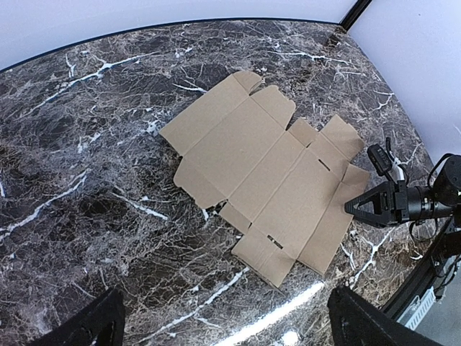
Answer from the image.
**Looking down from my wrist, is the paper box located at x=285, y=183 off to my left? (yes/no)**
no

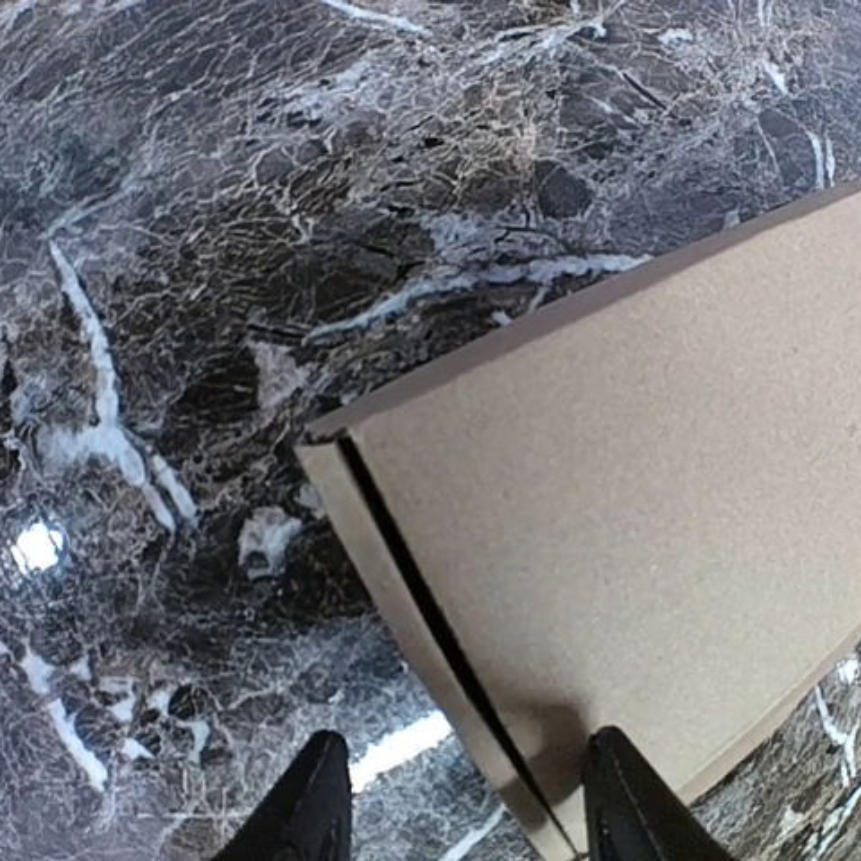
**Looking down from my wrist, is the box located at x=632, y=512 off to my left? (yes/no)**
no

